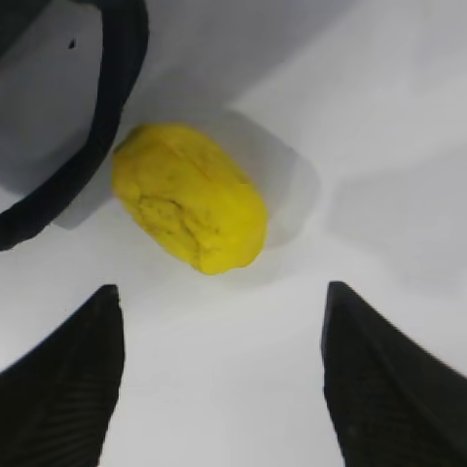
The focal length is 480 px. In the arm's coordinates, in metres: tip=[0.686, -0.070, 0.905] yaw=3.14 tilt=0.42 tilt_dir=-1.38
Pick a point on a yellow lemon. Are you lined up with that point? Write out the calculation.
Yellow lemon: pixel (190, 197)
Going straight down, the gripper lands at: (232, 272)
Error right in the image ≈ -0.018 m
Error up in the image ≈ 0.033 m
Image right, in the arm's axes = (cos(yaw), sin(yaw)) = (cos(3.14), sin(3.14)) = (-1.000, 0.002)
Image up, in the arm's axes = (-sin(yaw), cos(yaw)) = (-0.002, -1.000)
Move = error right × image right + error up × image up = -0.018 × (-1.000, 0.002) + 0.033 × (-0.002, -1.000) = (0.018, -0.033) m
New position = tip + move = (0.686, -0.070) + (0.018, -0.033) = (0.704, -0.103) m
Distance to move = √(0.018² + (-0.033)²) = 0.038 m
Lined up (within 0.02 m)? 0.038 ≥ 0.02, so no
